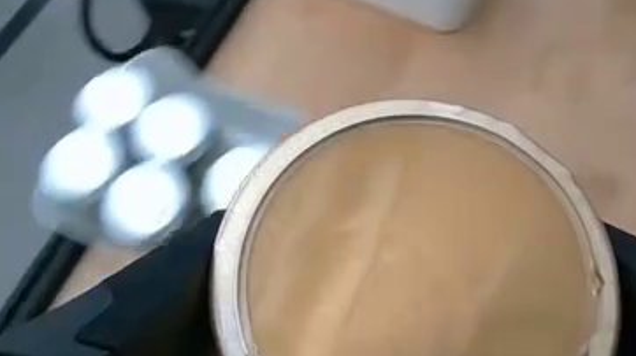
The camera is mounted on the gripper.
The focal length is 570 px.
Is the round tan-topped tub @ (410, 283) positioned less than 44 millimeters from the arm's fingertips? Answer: Yes.
